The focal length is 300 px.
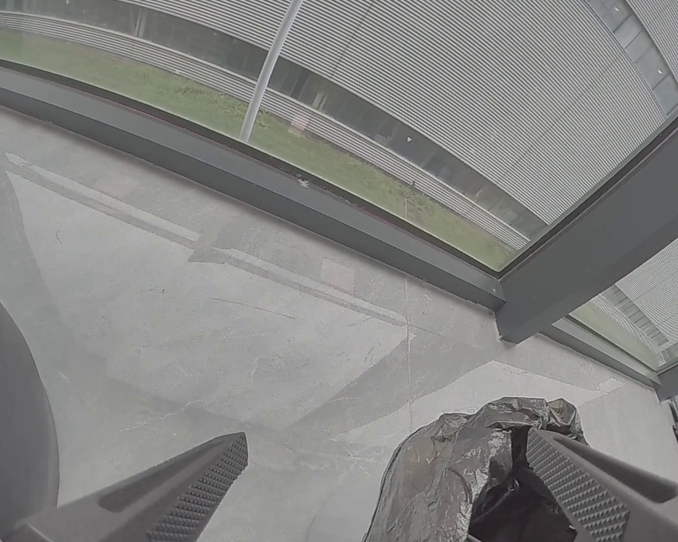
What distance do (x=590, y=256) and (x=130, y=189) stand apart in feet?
2.706

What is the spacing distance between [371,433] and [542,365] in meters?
0.535

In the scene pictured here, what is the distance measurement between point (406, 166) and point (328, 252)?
21.3 centimetres

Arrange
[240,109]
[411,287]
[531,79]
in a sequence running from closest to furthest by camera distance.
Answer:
[531,79], [240,109], [411,287]

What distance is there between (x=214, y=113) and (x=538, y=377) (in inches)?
34.68

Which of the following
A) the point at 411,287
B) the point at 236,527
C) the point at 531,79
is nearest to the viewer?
the point at 236,527

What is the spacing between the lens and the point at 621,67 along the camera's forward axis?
0.309 m

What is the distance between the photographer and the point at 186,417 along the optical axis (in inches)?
11.36

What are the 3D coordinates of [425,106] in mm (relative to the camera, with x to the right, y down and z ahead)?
(135, -273, 444)

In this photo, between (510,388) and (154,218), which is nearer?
(154,218)

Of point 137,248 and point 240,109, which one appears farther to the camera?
point 240,109

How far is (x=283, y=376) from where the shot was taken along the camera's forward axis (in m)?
0.366

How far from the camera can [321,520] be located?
27.1cm

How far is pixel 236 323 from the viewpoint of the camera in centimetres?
38.4

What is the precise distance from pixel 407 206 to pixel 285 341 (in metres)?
0.360

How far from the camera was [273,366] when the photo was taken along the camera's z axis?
14.52 inches

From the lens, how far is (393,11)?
0.349 meters

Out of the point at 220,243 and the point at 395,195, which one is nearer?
the point at 220,243

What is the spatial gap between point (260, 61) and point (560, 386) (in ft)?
3.135

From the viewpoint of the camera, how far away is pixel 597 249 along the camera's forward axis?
0.448 meters

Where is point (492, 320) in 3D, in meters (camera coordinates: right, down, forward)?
(0.357, 0.115, 0.636)

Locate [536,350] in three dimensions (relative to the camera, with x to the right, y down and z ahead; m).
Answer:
(0.507, 0.205, 0.652)

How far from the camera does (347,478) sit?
0.314 metres
